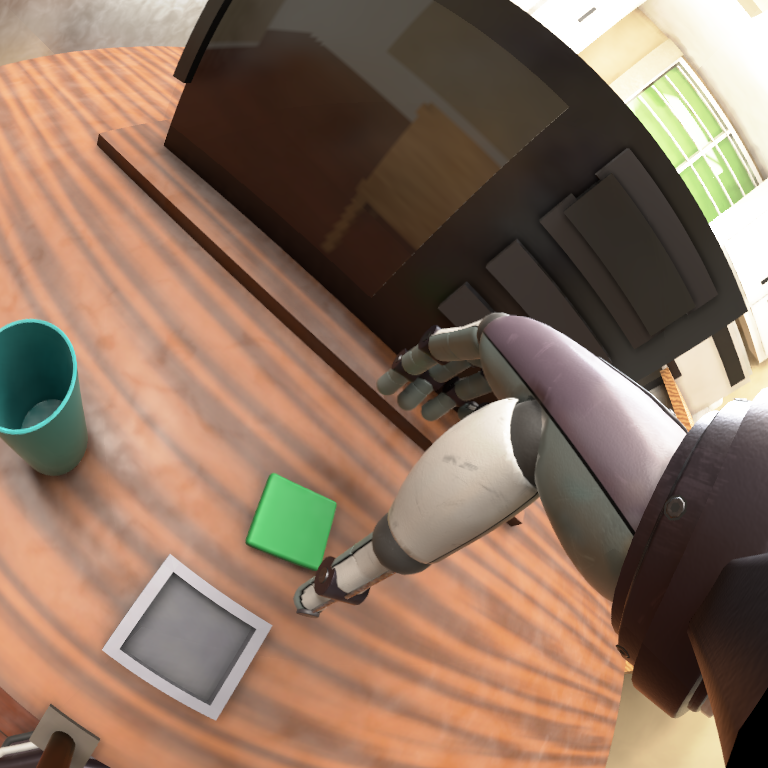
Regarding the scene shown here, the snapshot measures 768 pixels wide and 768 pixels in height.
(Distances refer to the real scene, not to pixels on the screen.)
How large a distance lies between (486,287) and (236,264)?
0.760 feet

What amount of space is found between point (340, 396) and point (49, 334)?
249 mm

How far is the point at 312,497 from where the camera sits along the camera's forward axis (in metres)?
0.257

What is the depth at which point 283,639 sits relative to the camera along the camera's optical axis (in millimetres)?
197

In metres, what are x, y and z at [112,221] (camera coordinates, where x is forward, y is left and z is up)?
(0.255, 0.265, 0.159)

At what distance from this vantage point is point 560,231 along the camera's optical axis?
235 mm

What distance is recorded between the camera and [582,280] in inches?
10.18

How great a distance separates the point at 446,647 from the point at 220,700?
0.204 meters

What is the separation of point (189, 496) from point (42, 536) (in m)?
0.110

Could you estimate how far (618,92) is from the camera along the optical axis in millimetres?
1573

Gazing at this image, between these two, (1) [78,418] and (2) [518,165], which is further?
(2) [518,165]

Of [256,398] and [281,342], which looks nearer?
[256,398]

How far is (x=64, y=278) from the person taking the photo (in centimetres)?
20.6

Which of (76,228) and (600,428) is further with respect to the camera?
(76,228)

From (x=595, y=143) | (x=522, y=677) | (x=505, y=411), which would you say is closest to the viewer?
(x=505, y=411)

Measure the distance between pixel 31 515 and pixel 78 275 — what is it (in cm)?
19.5

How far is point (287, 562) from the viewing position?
23.0 cm

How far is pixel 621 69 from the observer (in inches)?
59.30

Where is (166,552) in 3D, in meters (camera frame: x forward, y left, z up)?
(0.183, 0.139, -0.108)

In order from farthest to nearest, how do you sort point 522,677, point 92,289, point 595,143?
1. point 522,677
2. point 92,289
3. point 595,143

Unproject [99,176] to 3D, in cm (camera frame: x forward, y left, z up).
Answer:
(26.0, 31.4, 22.9)

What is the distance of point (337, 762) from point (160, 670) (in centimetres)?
14.7

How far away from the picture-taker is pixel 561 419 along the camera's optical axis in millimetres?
70
